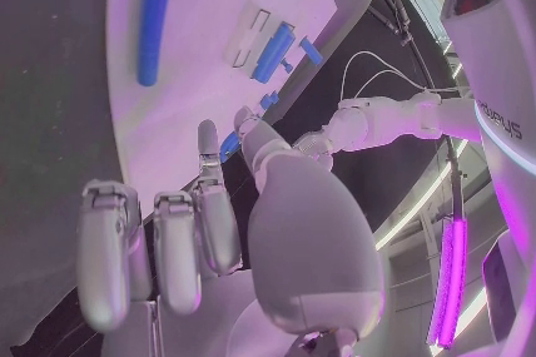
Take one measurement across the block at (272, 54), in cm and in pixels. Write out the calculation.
Real size ≈ 6.4 cm
Edge pixels: (257, 80), (290, 26)
Size in the image = √((290 - 257)² + (80 - 26)²) = 63 px
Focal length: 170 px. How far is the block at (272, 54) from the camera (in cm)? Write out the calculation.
Distance from the camera = focal length · real size / size in the image = 170 · 6.4 / 63 = 17.3 cm
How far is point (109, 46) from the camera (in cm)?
6.6
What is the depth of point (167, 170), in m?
0.23
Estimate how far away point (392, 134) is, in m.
0.34
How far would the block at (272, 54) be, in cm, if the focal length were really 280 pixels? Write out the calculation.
Distance from the camera = focal length · real size / size in the image = 280 · 6.4 / 63 = 28.4 cm
